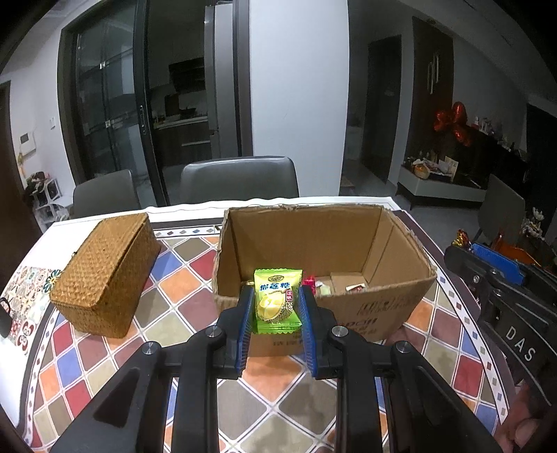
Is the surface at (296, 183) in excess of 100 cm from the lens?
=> No
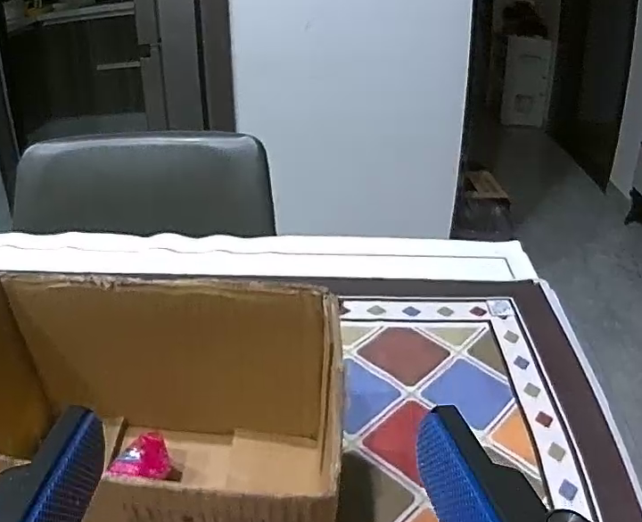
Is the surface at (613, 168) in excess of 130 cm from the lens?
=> Yes
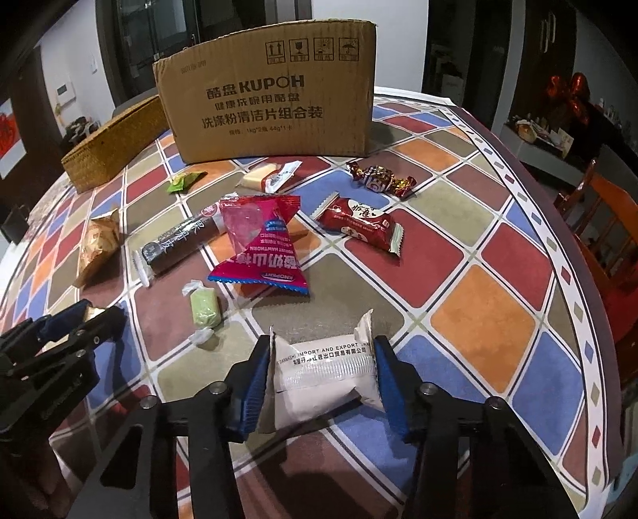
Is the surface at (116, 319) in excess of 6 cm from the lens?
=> Yes
